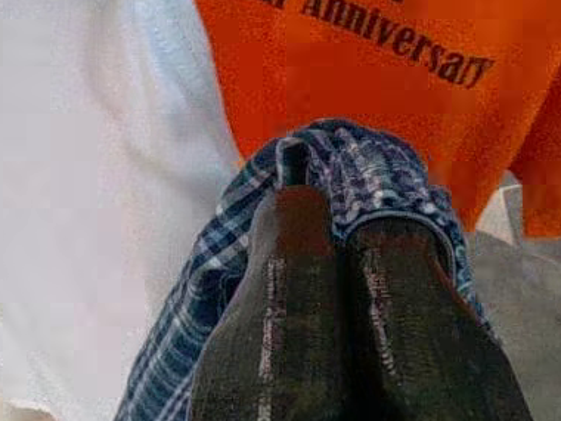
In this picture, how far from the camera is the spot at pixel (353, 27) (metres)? 0.373 metres
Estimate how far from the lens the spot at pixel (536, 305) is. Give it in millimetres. 897 millimetres
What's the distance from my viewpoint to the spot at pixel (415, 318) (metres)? 0.063 metres
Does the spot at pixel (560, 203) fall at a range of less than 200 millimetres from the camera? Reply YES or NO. NO
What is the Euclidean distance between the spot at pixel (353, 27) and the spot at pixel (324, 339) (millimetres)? 339 millimetres
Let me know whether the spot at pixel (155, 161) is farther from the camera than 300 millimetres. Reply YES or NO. NO
